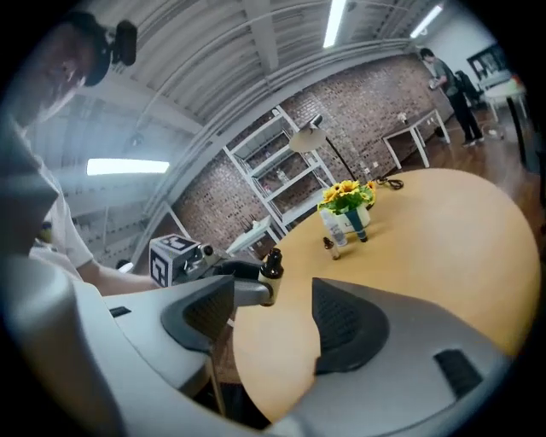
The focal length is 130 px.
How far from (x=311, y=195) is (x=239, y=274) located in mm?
2187

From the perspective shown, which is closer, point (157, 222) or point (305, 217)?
point (305, 217)

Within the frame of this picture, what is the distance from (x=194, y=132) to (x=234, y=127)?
79.1 cm

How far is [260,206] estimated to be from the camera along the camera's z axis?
2.534 m

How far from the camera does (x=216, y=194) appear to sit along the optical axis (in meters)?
2.627

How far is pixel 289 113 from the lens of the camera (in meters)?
2.044

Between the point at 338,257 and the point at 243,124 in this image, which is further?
the point at 243,124

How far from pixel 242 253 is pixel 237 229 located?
60.0 centimetres

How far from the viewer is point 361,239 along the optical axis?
13.45 inches

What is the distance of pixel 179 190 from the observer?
8.857 feet

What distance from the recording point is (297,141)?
490 mm

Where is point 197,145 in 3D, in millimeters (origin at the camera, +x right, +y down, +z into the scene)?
(-1338, -1270, 2028)

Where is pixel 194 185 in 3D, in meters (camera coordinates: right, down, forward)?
(-1.712, -0.654, 2.660)

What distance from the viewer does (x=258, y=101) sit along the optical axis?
200.9 cm

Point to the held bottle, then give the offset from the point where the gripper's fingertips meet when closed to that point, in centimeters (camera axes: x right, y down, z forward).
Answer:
[271, 265], offset (0.9, 0.9, 4.4)

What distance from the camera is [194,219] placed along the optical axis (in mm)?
2854

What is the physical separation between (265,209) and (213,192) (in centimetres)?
119.2

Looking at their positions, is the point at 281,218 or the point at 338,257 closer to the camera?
the point at 338,257
